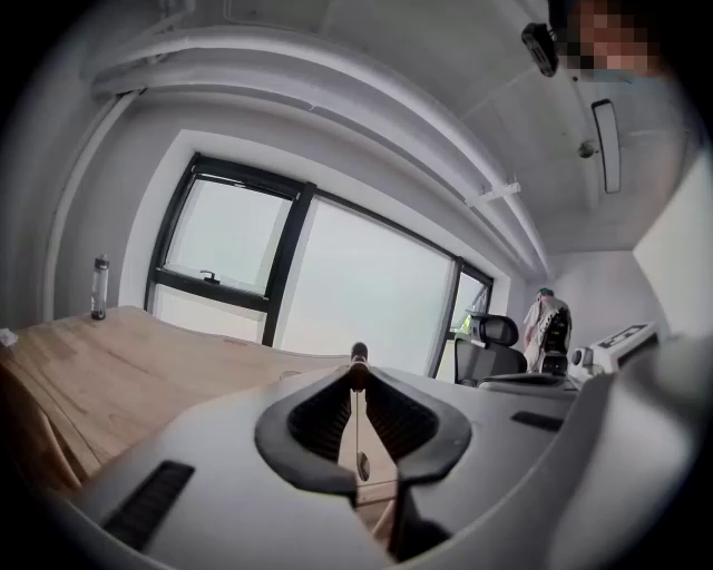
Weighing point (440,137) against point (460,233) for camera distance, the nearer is point (440,137).
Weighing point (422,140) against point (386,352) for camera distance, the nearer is point (422,140).
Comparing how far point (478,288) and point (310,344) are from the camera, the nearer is point (310,344).
